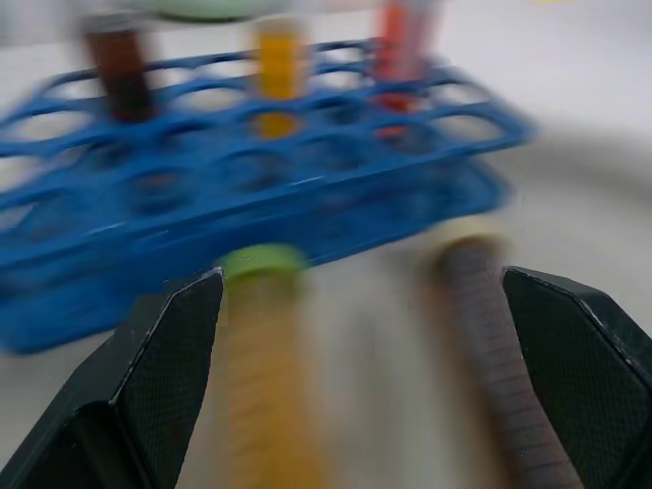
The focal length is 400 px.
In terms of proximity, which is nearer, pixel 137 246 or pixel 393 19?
pixel 137 246

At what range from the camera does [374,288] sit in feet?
0.561

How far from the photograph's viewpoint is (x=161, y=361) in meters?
0.067

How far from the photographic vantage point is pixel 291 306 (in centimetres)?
13.7

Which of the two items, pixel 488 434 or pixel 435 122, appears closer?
pixel 488 434

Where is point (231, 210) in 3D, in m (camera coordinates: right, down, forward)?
(-0.033, -0.012, 0.142)

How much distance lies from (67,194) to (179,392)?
0.357 feet

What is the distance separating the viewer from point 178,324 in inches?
2.95

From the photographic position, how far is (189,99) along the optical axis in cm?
20.3

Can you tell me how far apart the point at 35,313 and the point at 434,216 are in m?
0.176

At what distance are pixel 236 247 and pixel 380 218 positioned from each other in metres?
0.073

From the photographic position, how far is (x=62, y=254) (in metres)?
0.124

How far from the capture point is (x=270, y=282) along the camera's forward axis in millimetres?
140

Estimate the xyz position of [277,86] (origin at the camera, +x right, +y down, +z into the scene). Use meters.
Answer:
(-0.024, -0.078, 0.198)

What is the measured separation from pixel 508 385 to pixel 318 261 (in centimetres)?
9.1

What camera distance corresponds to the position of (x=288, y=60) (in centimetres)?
19.0

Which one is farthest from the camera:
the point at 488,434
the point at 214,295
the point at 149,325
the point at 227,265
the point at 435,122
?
the point at 435,122

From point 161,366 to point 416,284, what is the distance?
12.5cm

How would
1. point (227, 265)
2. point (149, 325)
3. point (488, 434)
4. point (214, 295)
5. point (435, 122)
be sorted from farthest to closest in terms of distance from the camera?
point (435, 122)
point (227, 265)
point (488, 434)
point (214, 295)
point (149, 325)

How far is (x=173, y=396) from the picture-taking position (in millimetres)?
70

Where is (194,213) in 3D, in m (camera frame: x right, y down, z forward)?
(-0.045, -0.011, 0.137)

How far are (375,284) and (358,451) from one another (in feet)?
0.225

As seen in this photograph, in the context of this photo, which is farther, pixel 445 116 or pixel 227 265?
pixel 445 116
